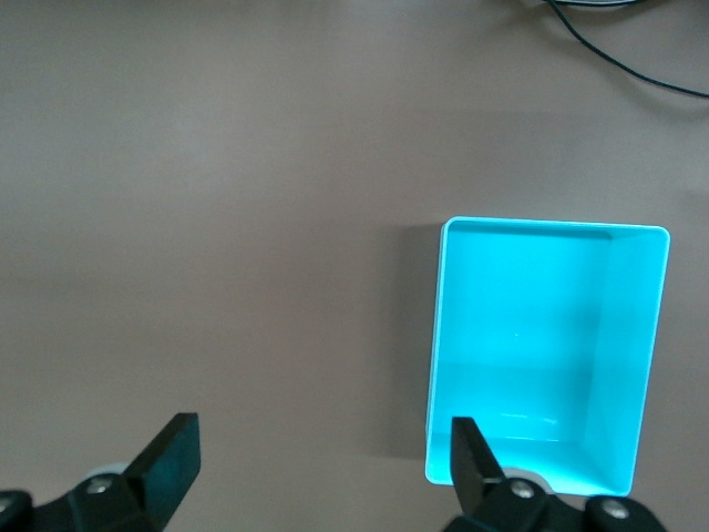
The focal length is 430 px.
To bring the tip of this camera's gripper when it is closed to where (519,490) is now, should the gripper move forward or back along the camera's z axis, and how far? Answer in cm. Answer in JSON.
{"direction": "back", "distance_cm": 6.2}

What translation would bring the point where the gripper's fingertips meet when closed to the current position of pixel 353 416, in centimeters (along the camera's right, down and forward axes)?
(0.6, 15.3, 45.0)

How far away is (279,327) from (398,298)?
0.17m

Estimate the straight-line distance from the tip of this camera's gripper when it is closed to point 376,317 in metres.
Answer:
0.43

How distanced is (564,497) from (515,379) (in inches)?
6.96

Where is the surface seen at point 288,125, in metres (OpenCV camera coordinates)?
(-0.090, -0.186, 0.561)

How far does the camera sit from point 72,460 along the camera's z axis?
65.1cm

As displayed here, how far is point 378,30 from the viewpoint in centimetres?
53.8

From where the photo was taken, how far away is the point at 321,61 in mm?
547

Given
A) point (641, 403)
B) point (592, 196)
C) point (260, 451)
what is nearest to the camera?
point (641, 403)

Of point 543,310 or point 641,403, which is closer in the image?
point 641,403

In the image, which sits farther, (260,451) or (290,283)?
(260,451)

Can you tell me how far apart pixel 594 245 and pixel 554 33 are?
0.891ft

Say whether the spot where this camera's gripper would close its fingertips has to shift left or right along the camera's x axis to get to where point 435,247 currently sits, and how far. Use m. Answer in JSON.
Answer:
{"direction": "right", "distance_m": 0.116}

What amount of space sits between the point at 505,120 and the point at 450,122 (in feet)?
0.23

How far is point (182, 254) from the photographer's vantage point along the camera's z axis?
1.949 ft

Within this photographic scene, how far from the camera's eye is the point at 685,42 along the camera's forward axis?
518 millimetres

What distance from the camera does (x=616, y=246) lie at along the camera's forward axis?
55.1 centimetres

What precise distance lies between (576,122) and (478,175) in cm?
13.9

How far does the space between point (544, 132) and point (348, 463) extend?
0.53 meters

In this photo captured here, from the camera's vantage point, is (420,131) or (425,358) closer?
(420,131)

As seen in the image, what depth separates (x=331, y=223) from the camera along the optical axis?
22.67 inches

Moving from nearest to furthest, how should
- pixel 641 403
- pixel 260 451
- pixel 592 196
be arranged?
pixel 641 403 < pixel 592 196 < pixel 260 451

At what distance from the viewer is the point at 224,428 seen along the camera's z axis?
0.63m

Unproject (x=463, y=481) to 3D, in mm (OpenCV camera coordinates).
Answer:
(32, 65, 129)

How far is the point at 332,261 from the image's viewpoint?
1.912 feet

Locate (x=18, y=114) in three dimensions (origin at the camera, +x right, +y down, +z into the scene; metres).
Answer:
(-0.462, -0.209, 0.579)
